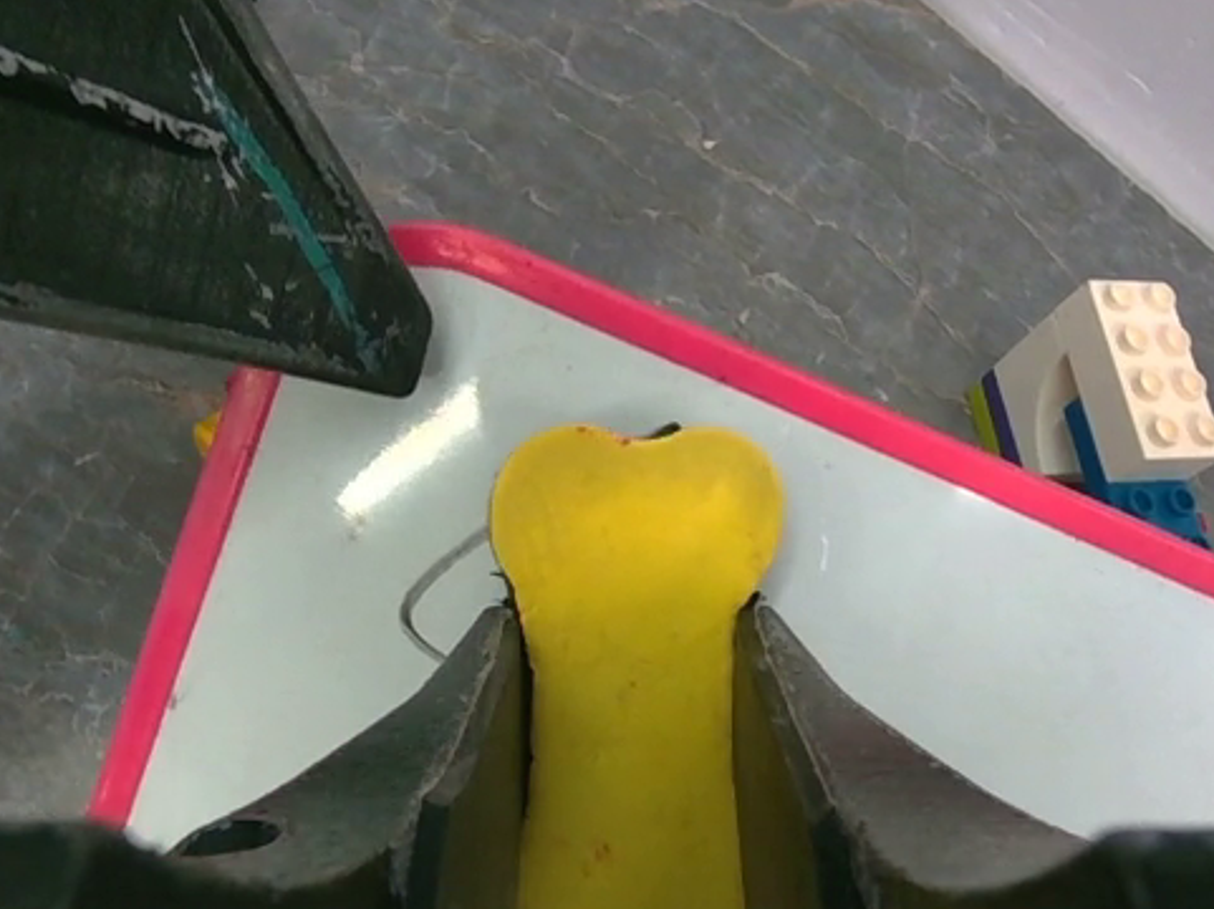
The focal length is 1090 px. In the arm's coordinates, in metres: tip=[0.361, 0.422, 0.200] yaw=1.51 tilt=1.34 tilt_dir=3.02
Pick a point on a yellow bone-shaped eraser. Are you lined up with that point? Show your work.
Yellow bone-shaped eraser: pixel (632, 521)
Going straight down, the gripper lands at: (634, 628)
Error right in the image ≈ -0.005 m
Error up in the image ≈ 0.009 m
Image right, in the arm's axes = (cos(yaw), sin(yaw)) = (cos(1.51), sin(1.51)) = (0.061, 0.998)
Image up, in the arm's axes = (-sin(yaw), cos(yaw)) = (-0.998, 0.061)
Move = error right × image right + error up × image up = -0.005 × (0.061, 0.998) + 0.009 × (-0.998, 0.061) = (-0.009, -0.004) m
Target = tip + move = (0.361, 0.422) + (-0.009, -0.004) = (0.352, 0.418) m
Length of the move = √((-0.009)² + (-0.004)²) = 0.010 m
Lined up (within 0.02 m)? 0.010 < 0.02, so yes
